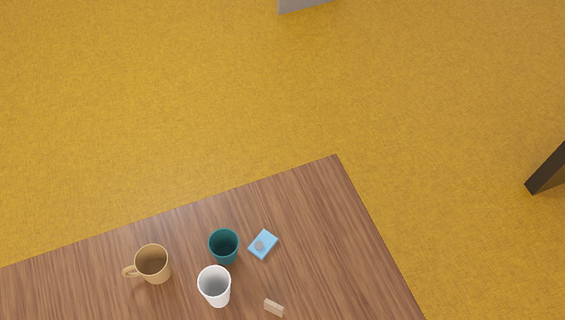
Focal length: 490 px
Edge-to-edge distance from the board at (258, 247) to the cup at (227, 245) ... 25 mm
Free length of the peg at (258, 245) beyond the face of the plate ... 7 mm
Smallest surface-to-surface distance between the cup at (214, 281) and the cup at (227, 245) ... 32 mm
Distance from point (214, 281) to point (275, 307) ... 143 mm
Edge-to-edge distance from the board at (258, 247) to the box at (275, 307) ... 100 mm
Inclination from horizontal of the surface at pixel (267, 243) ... 1°
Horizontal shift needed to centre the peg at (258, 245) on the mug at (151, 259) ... 230 mm
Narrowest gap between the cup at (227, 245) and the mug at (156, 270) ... 85 mm
